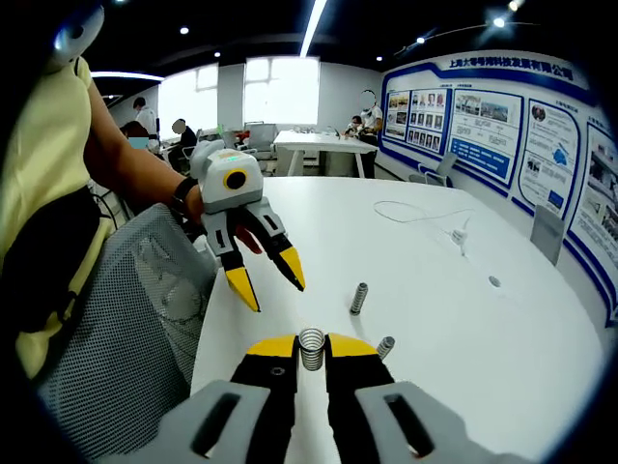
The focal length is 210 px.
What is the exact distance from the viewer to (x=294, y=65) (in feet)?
10.741

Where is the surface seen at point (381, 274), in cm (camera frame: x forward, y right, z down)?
(36.3, 12.9, 6.3)

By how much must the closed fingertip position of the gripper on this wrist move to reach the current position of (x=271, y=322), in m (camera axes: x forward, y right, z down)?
(0.142, -0.061, 0.054)

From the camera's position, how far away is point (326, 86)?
3.601 m

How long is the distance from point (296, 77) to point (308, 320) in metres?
4.886

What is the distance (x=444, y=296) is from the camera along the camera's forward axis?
0.310 meters

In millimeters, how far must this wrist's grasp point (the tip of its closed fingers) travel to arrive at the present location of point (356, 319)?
173

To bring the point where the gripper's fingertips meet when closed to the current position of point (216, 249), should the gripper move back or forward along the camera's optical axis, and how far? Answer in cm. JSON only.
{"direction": "forward", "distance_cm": 7.7}

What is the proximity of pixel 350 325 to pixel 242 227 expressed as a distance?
0.203 metres

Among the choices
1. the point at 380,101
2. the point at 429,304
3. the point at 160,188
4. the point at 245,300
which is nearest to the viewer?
the point at 245,300

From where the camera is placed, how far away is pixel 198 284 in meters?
0.311

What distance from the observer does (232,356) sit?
0.707 feet

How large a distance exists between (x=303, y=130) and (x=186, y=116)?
2945 mm

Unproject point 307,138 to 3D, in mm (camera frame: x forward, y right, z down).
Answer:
(2430, -65, -1325)

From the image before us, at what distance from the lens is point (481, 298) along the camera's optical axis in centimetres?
29.7

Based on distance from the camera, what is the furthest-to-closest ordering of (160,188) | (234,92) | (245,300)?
(234,92) → (160,188) → (245,300)

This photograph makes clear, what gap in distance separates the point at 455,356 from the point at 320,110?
15.755ft

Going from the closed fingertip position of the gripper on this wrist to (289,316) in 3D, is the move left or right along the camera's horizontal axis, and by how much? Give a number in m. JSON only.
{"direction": "left", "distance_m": 0.038}

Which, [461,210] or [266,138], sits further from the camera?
[266,138]

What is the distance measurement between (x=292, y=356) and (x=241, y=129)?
4926 mm

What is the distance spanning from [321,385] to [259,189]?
24.5 centimetres

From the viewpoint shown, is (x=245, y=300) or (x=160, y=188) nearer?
(x=245, y=300)

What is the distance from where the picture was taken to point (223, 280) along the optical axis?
0.327 m

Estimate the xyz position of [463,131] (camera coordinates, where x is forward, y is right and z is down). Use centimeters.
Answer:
(183.4, 196.1, -141.2)

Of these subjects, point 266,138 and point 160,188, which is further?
point 266,138

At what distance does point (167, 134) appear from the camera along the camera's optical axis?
11.759 feet

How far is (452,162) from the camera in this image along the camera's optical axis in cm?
197.9
